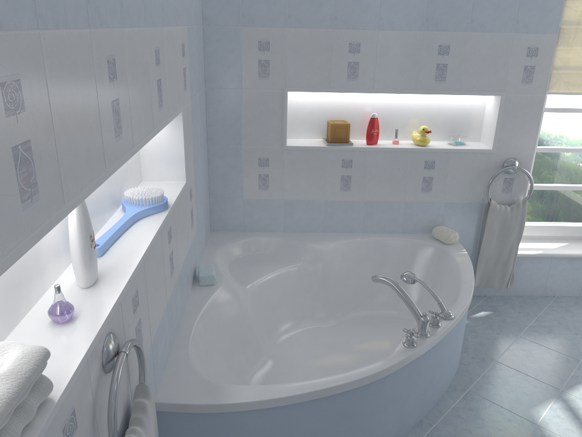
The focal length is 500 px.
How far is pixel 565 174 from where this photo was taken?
333 cm

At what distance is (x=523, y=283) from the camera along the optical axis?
3.39 m

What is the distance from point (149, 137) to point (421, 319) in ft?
4.37

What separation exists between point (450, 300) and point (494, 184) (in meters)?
0.87

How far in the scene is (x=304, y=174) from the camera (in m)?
3.08

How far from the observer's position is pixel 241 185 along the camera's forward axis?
10.2ft

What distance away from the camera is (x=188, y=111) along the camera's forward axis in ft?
7.72

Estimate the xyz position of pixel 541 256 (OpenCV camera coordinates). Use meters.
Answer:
(1.63, 0.25, 3.28)

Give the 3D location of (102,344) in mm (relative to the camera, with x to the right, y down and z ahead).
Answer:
(-456, 304, 1216)

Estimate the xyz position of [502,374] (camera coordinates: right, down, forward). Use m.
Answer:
(1.11, 0.82, 2.64)

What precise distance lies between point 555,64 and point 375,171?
4.11 feet

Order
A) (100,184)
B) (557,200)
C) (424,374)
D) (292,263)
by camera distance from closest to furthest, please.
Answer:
(100,184) < (424,374) < (292,263) < (557,200)

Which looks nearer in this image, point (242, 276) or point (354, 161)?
point (242, 276)

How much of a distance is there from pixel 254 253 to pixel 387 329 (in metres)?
0.92

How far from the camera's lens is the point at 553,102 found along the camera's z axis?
3159mm

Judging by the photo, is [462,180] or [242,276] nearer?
[242,276]

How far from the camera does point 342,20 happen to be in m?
2.77

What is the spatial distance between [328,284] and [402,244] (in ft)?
1.78

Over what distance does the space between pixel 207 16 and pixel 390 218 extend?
1611 mm

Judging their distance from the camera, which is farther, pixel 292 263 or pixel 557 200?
pixel 557 200

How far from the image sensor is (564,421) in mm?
2334

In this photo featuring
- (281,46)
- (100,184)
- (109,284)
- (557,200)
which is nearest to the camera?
(100,184)

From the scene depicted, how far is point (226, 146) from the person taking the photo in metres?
3.01
